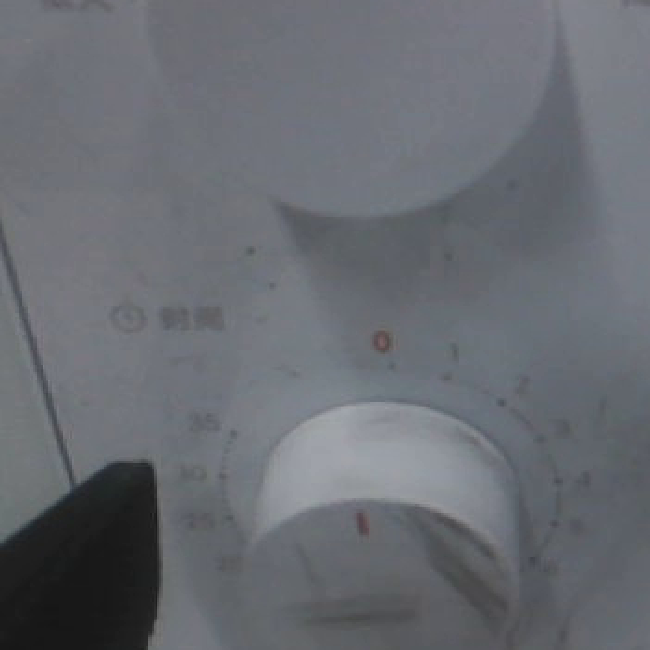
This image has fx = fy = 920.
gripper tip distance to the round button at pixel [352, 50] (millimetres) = 65
